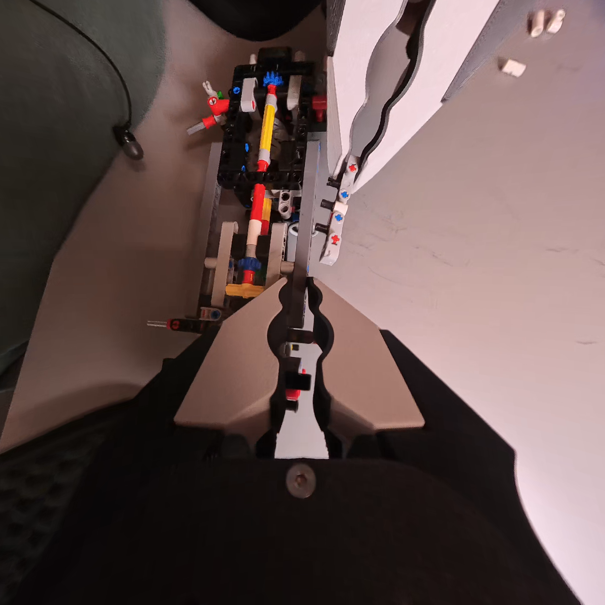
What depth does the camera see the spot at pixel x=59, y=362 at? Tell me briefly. From where the picture was taken, the spot at pixel x=59, y=362 is about 0.195m away.
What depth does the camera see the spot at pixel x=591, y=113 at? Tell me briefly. From where the picture was taken, the spot at pixel x=591, y=113 is about 0.225m away.
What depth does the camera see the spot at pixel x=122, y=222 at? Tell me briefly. From where the picture was taken, the spot at pixel x=122, y=222 is about 0.207m away.
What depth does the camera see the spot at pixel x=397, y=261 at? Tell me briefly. From where the picture was taken, the spot at pixel x=397, y=261 is about 0.209m away.
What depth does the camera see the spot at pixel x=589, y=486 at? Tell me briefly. From where the picture was taken, the spot at pixel x=589, y=486 is about 0.195m away.
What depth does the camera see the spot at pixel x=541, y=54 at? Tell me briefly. From where the picture was taken, the spot at pixel x=541, y=54 is about 0.230m away.
